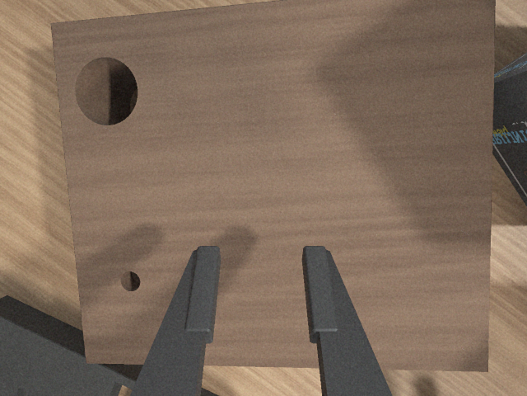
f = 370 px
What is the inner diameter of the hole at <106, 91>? 2.9 cm
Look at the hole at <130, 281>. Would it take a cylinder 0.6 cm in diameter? yes
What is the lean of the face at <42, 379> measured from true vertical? 90 deg
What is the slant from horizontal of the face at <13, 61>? 0 deg
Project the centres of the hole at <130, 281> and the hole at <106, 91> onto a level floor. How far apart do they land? 8.6 cm
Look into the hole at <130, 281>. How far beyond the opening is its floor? 1.1 cm
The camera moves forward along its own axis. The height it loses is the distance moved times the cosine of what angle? 9 deg
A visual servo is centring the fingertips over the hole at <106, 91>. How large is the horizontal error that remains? 9.5 cm
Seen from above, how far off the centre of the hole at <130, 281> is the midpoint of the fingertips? 6.9 cm
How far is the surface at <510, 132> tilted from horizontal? 90 deg
